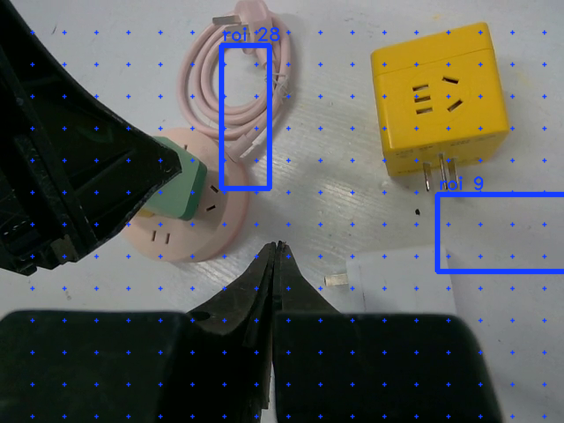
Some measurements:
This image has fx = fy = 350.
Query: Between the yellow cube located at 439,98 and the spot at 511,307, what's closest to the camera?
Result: The yellow cube located at 439,98, by the look of it.
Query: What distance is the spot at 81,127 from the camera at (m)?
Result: Somewhere near 0.140m.
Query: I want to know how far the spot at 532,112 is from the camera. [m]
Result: About 0.208m.
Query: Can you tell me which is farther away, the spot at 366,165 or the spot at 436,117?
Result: The spot at 366,165.
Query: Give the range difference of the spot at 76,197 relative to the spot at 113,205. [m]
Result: Something like -0.030m.
